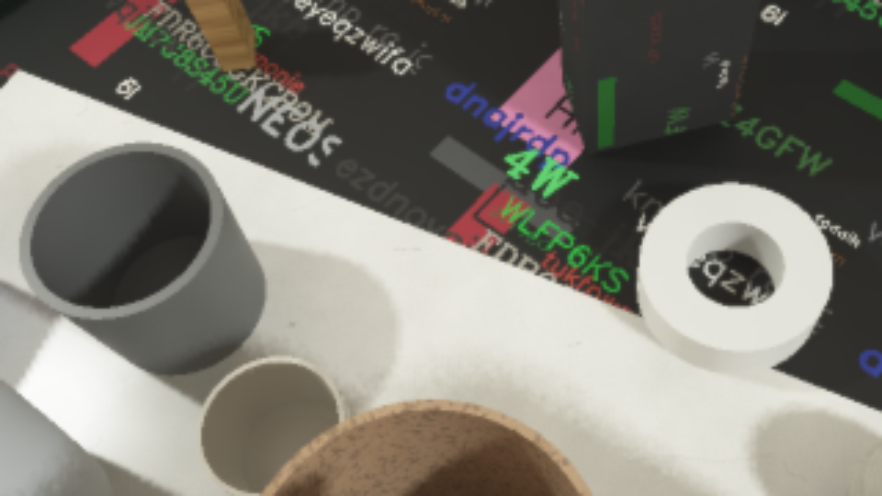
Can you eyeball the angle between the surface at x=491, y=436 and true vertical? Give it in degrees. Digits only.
3

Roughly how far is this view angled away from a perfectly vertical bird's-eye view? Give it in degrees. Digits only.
31

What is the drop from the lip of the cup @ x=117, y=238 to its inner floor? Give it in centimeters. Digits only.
4.8

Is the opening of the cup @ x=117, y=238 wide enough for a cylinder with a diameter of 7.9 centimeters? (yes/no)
No

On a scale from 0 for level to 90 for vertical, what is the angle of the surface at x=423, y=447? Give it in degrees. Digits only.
87

